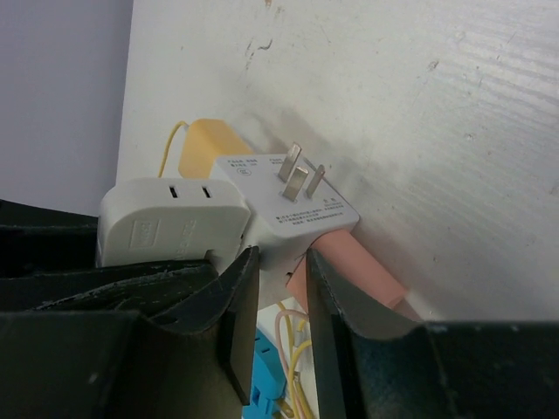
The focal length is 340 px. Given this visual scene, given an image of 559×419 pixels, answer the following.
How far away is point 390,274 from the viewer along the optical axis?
16.7cm

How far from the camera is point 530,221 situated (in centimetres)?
12.0

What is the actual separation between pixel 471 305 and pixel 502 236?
31mm

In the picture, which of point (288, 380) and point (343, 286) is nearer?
point (343, 286)

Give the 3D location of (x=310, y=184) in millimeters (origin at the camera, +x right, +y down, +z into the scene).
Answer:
(12, -15, 173)

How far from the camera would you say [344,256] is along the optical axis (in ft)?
0.512

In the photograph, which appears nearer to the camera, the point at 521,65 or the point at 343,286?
the point at 343,286

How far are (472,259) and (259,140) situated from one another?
15.8 centimetres

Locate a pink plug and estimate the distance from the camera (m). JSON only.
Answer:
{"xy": [349, 262], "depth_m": 0.155}

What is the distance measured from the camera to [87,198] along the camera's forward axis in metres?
0.601

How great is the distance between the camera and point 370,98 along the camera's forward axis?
168 millimetres

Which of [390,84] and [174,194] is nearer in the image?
[174,194]

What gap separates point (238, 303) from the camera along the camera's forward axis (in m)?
0.088

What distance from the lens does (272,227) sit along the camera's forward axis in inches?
5.52

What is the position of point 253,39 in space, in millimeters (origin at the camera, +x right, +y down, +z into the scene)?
(-23, -122, 238)

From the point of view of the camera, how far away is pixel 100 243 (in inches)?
4.75

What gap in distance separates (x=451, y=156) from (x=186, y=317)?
0.120 m
